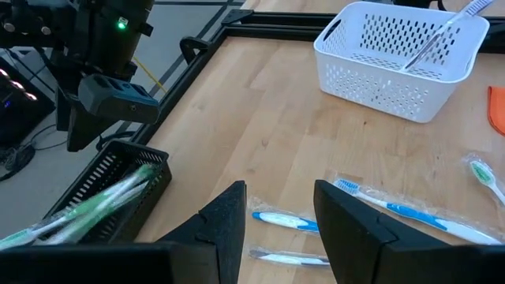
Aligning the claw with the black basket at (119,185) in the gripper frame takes 20.2 cm to the left and 12.2 cm down.
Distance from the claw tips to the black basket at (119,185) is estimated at 32.2 cm.
